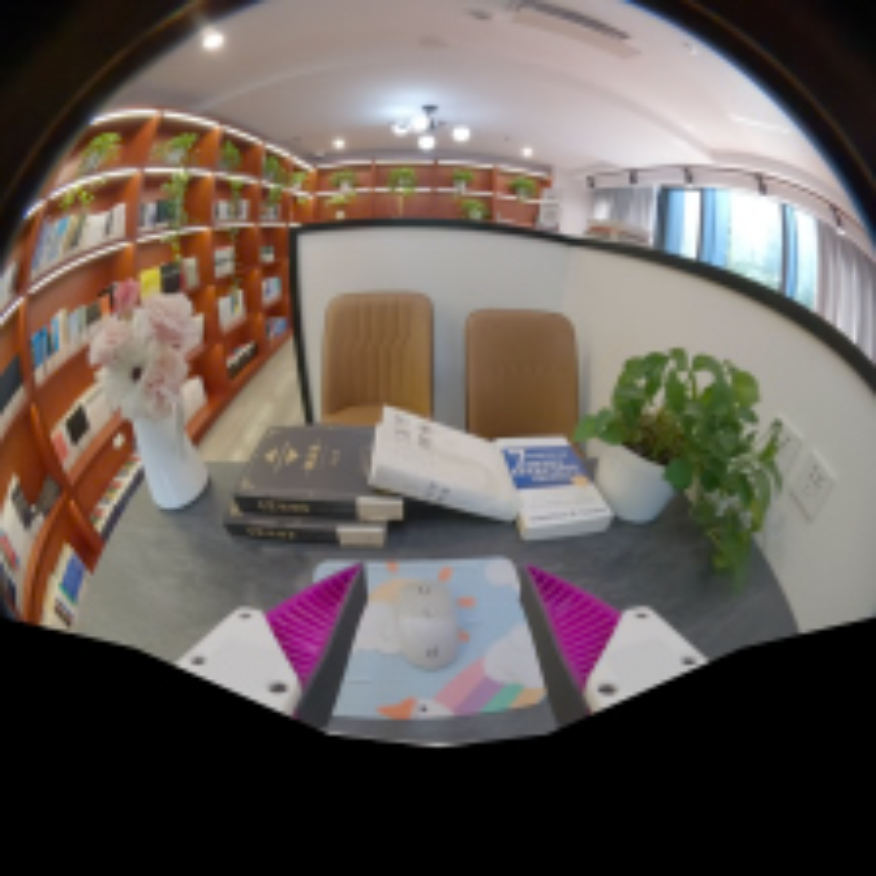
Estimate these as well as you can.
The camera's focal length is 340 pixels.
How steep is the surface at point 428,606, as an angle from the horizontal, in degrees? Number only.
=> 15
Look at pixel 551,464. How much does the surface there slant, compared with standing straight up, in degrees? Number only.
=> 90
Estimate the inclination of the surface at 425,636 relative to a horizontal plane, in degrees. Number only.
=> 28
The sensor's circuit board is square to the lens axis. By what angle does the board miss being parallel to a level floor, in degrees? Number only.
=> 56
